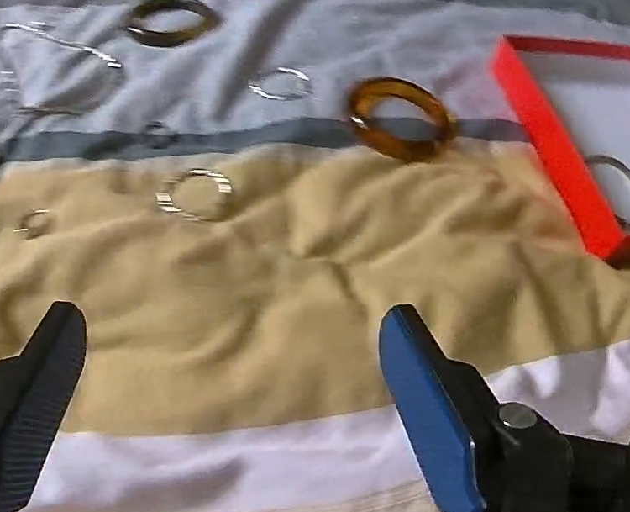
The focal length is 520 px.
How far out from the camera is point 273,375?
0.756ft

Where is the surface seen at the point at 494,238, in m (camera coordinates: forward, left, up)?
(0.289, -0.105, 0.008)

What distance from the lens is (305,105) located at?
34.8cm

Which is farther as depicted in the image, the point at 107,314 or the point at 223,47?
the point at 223,47

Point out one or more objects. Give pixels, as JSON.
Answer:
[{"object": "dark bangle", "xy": [170, 22]}, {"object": "amber bangle", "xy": [401, 118]}, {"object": "thin silver bangle", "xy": [620, 185]}]

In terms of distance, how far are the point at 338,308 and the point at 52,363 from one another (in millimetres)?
177

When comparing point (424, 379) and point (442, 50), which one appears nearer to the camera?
point (424, 379)

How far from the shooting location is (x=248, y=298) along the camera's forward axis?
0.254m

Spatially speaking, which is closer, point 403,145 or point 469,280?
point 469,280

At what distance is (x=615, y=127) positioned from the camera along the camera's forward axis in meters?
0.398

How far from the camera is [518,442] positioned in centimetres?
7.5

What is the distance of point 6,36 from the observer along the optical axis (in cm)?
35.6

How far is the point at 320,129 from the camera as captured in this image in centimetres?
33.7

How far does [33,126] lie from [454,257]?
0.279 metres

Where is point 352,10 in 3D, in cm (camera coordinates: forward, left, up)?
(43.5, -4.0, 22.1)

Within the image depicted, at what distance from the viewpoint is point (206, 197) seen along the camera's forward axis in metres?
0.289

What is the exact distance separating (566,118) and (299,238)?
0.270 metres

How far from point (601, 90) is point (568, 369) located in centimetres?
30.4
